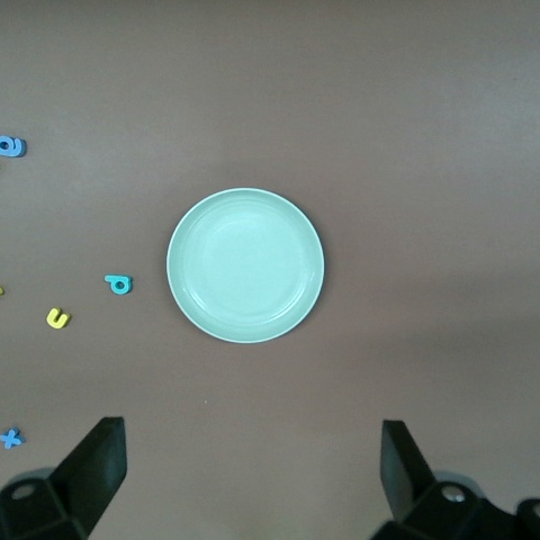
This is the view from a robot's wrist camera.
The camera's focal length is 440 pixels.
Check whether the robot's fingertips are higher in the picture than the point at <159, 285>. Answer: No.
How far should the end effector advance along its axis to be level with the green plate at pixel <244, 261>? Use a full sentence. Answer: The approach-axis offset between the TCP and the green plate at pixel <244, 261> is 0.415 m.
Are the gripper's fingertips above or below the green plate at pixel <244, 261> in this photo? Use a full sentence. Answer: The gripper's fingertips appear below the green plate at pixel <244, 261> in the photo.
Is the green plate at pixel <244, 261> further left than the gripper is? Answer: yes
